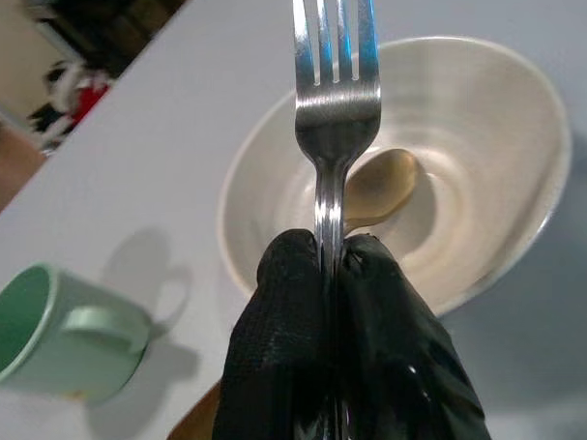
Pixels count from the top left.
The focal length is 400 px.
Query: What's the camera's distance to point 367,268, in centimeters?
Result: approximately 7.7 cm
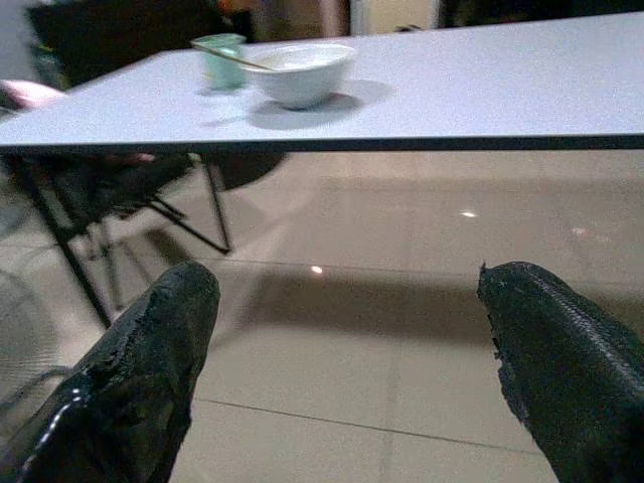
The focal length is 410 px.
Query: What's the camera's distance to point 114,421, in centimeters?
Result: approximately 6.0 cm
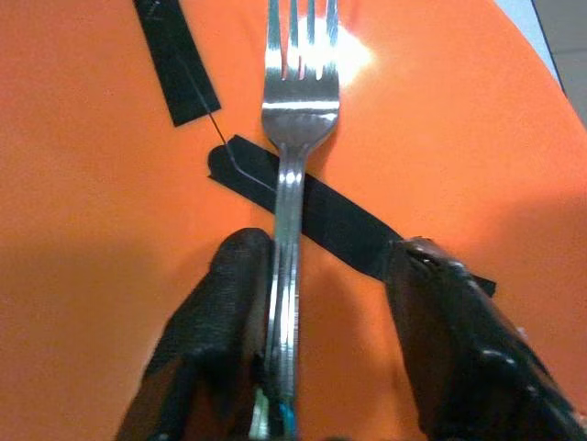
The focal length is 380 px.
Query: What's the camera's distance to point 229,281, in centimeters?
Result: approximately 7.2 cm
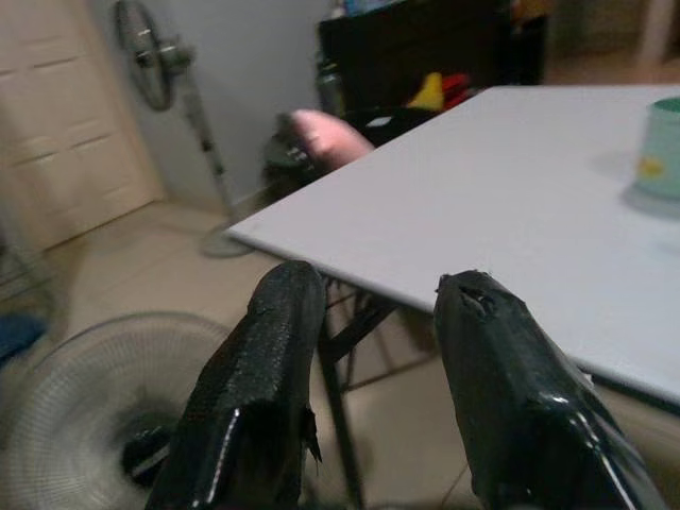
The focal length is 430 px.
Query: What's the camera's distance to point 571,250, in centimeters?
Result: approximately 37.0 cm
